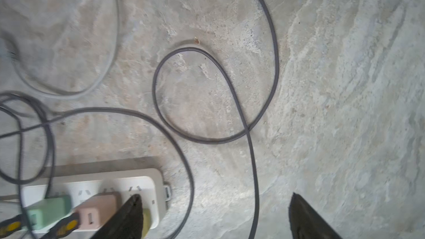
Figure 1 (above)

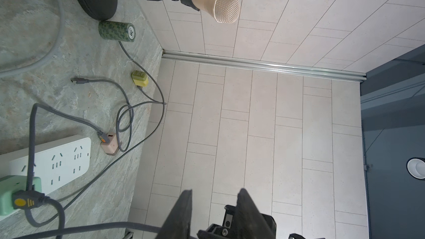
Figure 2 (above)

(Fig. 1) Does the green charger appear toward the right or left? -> Left.
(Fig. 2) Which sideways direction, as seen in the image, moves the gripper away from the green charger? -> Right.
